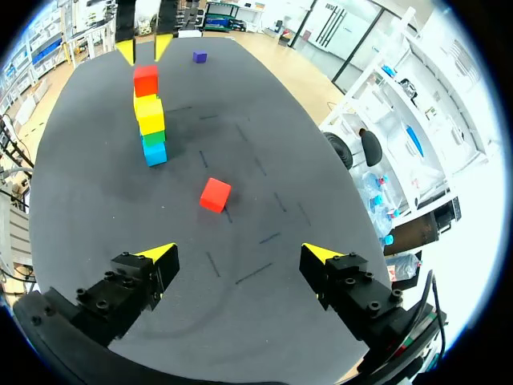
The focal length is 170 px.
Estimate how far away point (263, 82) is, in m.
0.400
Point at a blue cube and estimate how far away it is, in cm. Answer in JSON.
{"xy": [155, 156], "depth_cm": 20.9}
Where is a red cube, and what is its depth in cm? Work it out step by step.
Position in the image: (214, 196)
Edge pixels: (204, 191), (226, 200)
Size in pixels = √((226 − 204)² + (200 − 191)²) = 24 px
Actual size ≈ 2.9 cm
Depth = focal length × actual size ÷ size in pixels = 170 × 2.9 ÷ 24 = 20.5 cm
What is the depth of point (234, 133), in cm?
29.0
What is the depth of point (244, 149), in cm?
28.1
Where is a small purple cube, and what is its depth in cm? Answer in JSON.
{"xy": [200, 55], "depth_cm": 35.3}
